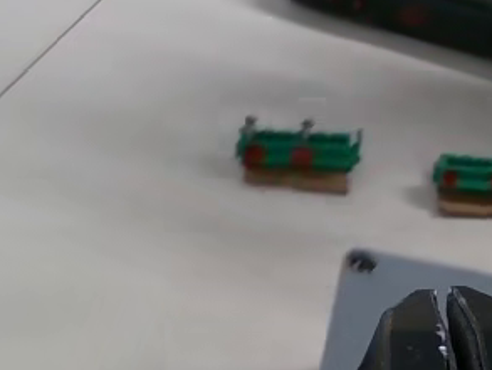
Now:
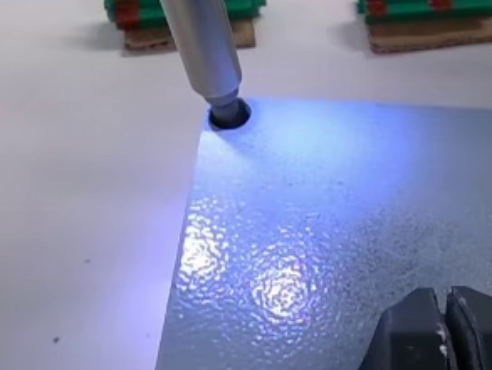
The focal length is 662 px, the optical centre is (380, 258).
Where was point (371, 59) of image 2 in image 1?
[436, 219]
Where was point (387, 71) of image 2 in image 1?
[447, 231]
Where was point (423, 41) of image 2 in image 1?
[481, 211]
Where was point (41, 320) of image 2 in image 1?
out of view
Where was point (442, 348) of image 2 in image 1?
on the gripper
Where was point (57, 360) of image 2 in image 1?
out of view
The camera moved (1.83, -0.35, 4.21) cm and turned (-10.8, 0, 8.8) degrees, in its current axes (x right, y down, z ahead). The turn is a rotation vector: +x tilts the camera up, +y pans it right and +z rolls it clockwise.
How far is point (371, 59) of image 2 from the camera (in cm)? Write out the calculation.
In image 1: (436, 219)
Lens distortion: small
With the camera's turn undone = (436, 219) rotated by (10.8, 0, -8.8) degrees = (421, 83)
Parallax in x = 421 − 371 = 50 px
Pixels from centre = 421 − 380 = 41 px
Depth = (focal length × move right − pixels from centre × move ahead) / parallax = (662 × 1.83 − 41 × 4.21) / 50 = (1211.46 − 172.61) / 50 = 1038.85 / 50 = 20.8 cm
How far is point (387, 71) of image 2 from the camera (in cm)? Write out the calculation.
In image 1: (447, 231)
Lens distortion: small
With the camera's turn undone = (447, 231) rotated by (10.8, 0, -8.8) degrees = (434, 94)
Parallax in x = 434 − 387 = 47 px
Pixels from centre = 434 − 380 = 54 px
Depth = (focal length × move right − pixels from centre × move ahead) / parallax = (662 × 1.83 − 54 × 4.21) / 47 = (1211.46 − 227.34) / 47 = 984.12 / 47 = 20.9 cm
